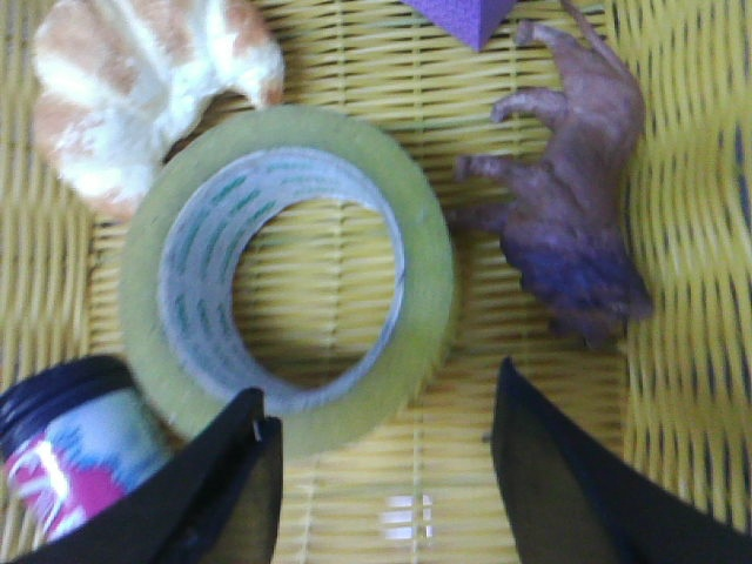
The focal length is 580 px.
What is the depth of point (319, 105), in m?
0.247
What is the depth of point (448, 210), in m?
0.230
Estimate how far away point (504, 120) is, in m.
0.233
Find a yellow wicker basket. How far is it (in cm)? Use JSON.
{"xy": [408, 494], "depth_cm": 21.8}
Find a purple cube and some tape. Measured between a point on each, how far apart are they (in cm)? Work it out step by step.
Purple cube: pixel (471, 20), depth: about 21.2 cm
Tape: pixel (264, 161), depth: about 19.4 cm
Offset in the image plane: about 9.0 cm
Depth offset = 21.2 - 19.4 = 1.8 cm
Straight-line distance = sqrt(offset in the image plane^2 + depth offset^2) = sqrt(9.0^2 + 1.8^2) = 9.2 cm
